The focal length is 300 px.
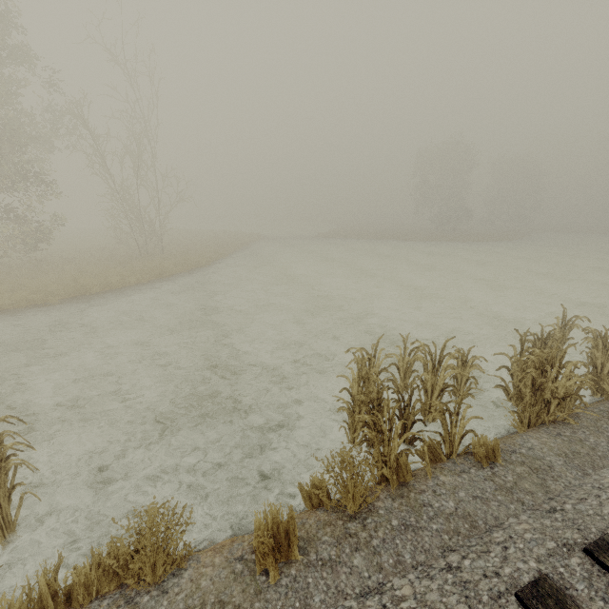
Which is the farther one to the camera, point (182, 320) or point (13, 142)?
point (13, 142)

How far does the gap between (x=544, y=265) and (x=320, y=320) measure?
20670 millimetres

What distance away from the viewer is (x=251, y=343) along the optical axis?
9.77 meters

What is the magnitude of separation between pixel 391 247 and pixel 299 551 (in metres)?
31.3

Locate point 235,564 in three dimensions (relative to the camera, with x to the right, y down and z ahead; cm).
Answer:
(-70, 262, 307)

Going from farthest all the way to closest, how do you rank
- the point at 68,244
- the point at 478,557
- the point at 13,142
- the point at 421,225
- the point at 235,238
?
the point at 421,225 → the point at 235,238 → the point at 68,244 → the point at 13,142 → the point at 478,557

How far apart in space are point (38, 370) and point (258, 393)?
19.9 ft

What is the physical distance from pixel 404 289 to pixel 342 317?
230 inches

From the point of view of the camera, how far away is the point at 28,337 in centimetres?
1002

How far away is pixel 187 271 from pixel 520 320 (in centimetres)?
1789

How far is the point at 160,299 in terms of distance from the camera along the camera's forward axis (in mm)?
14000

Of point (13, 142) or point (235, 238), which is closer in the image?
point (13, 142)

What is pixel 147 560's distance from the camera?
2.92 m

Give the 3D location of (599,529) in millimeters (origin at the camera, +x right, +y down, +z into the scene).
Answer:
(3123, 2386, 3229)

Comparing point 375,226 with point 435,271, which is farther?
point 375,226

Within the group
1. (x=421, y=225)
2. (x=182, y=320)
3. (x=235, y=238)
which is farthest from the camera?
(x=421, y=225)

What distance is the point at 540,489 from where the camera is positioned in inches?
151

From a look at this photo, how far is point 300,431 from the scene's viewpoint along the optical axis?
5.96 m

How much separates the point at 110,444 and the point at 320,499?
13.6ft

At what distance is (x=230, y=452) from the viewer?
5.46m
